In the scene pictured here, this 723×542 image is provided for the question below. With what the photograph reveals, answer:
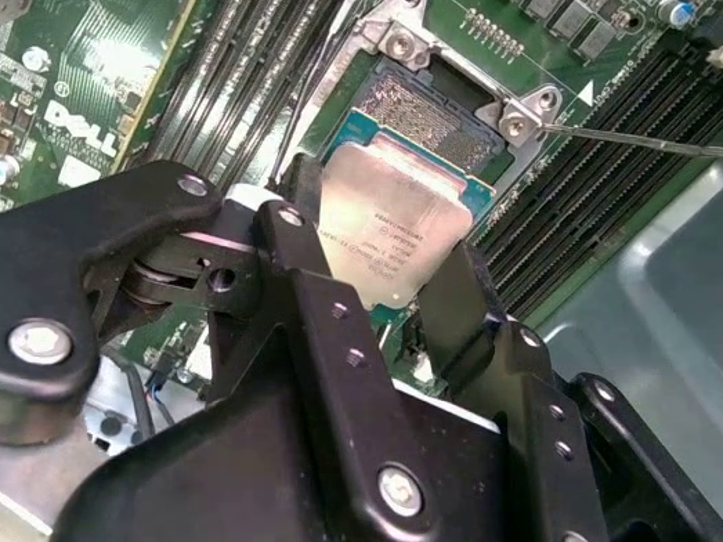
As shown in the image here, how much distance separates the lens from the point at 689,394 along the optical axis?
0.530ft

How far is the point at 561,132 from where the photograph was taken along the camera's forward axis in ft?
0.568

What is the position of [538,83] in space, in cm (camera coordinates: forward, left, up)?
(18.0, -5.8, 6.1)

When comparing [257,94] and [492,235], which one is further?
[492,235]

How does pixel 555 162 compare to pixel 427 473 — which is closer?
pixel 427 473

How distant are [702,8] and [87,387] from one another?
19.5 centimetres

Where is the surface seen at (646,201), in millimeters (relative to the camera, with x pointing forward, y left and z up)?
(196, -100, 25)

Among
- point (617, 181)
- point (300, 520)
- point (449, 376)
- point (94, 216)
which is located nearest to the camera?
point (300, 520)

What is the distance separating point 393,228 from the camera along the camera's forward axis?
148 mm

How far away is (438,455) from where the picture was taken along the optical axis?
81 mm

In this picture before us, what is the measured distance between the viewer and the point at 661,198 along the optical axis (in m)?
0.200

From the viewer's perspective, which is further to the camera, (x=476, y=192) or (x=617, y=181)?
(x=617, y=181)

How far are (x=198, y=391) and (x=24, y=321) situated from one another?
0.210 metres

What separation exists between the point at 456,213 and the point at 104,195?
3.51 inches

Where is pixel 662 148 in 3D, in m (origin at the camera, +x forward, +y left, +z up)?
(0.136, -0.074, 0.030)

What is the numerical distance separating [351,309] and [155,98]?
0.107m

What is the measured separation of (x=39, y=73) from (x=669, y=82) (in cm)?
20.6

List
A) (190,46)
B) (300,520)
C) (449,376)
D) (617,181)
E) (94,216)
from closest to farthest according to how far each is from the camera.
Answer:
1. (300,520)
2. (94,216)
3. (449,376)
4. (190,46)
5. (617,181)

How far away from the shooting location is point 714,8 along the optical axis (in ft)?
0.551

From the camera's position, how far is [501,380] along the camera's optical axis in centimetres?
11.0

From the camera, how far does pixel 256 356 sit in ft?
0.301

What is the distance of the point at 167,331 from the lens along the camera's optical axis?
23.6cm

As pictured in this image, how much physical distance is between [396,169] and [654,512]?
90mm
